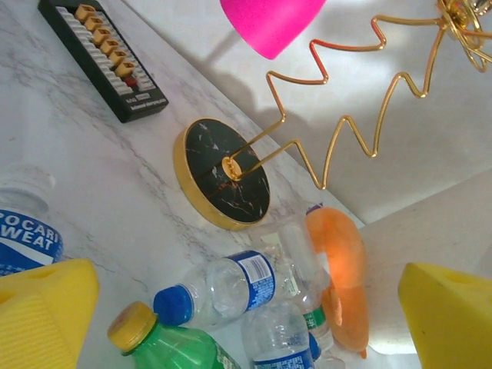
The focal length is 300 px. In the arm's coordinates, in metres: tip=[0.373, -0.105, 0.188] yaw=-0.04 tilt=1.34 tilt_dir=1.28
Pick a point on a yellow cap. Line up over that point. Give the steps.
Yellow cap: pixel (128, 330)
Where the gripper would land: (44, 353)
Gap right in the picture ≈ 0.031 m
Gap up in the picture ≈ 0.013 m
Picture right, in the arm's axes = (cos(yaw), sin(yaw)) = (cos(-0.04), sin(-0.04)) = (0.999, -0.040)
Picture up, in the arm's axes = (-sin(yaw), cos(yaw)) = (0.040, 0.999)
Move = gap right × picture right + gap up × picture up = 0.031 × (0.999, -0.040) + 0.013 × (0.040, 0.999) = (0.031, 0.012) m
Goal = tip + move = (0.373, -0.105) + (0.031, 0.012) = (0.404, -0.093) m
Length of the move = √(0.031² + 0.012²) = 0.033 m
Already lined up (within 0.02 m)? 0.033 ≥ 0.02, so no
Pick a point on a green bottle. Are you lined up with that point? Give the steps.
Green bottle: pixel (156, 346)
Where the gripper would land: (44, 353)
Gap right in the picture ≈ 0.054 m
Gap up in the picture ≈ 0.007 m
Picture right, in the arm's axes = (cos(yaw), sin(yaw)) = (cos(-0.04), sin(-0.04)) = (0.999, -0.040)
Picture up, in the arm's axes = (-sin(yaw), cos(yaw)) = (0.040, 0.999)
Move = gap right × picture right + gap up × picture up = 0.054 × (0.999, -0.040) + 0.007 × (0.040, 0.999) = (0.054, 0.005) m
Goal = tip + move = (0.373, -0.105) + (0.054, 0.005) = (0.427, -0.100) m
Length of the move = √(0.054² + 0.005²) = 0.054 m
Lined up (within 0.02 m)? 0.054 ≥ 0.02, so no
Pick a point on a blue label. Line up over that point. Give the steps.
Blue label: pixel (255, 265)
Where the gripper would land: (44, 353)
Gap right in the picture ≈ 0.135 m
Gap up in the picture ≈ 0.089 m
Picture right, in the arm's axes = (cos(yaw), sin(yaw)) = (cos(-0.04), sin(-0.04)) = (0.999, -0.040)
Picture up, in the arm's axes = (-sin(yaw), cos(yaw)) = (0.040, 0.999)
Move = gap right × picture right + gap up × picture up = 0.135 × (0.999, -0.040) + 0.089 × (0.040, 0.999) = (0.138, 0.084) m
Goal = tip + move = (0.373, -0.105) + (0.138, 0.084) = (0.511, -0.021) m
Length of the move = √(0.138² + 0.084²) = 0.162 m
Already lined up (within 0.02 m)? 0.162 ≥ 0.02, so no
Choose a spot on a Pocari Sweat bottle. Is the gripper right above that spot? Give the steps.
Pocari Sweat bottle: pixel (226, 287)
Where the gripper would land: (44, 353)
Gap right in the picture ≈ 0.106 m
Gap up in the picture ≈ 0.061 m
Picture right, in the arm's axes = (cos(yaw), sin(yaw)) = (cos(-0.04), sin(-0.04)) = (0.999, -0.040)
Picture up, in the arm's axes = (-sin(yaw), cos(yaw)) = (0.040, 0.999)
Move = gap right × picture right + gap up × picture up = 0.106 × (0.999, -0.040) + 0.061 × (0.040, 0.999) = (0.108, 0.057) m
Goal = tip + move = (0.373, -0.105) + (0.108, 0.057) = (0.481, -0.048) m
Length of the move = √(0.108² + 0.057²) = 0.122 m
Lined up (within 0.02 m)? 0.122 ≥ 0.02, so no
